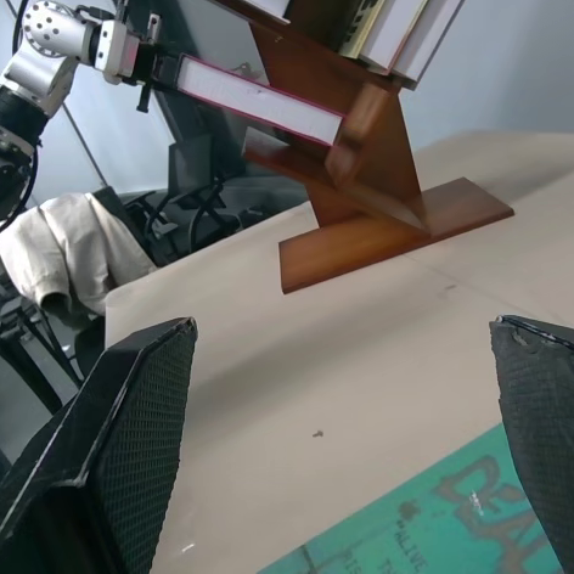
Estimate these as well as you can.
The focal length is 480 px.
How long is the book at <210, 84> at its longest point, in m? 0.150 m
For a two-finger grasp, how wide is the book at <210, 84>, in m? 0.030 m
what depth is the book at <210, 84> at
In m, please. 0.417 m
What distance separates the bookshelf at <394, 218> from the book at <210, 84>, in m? 0.255 m
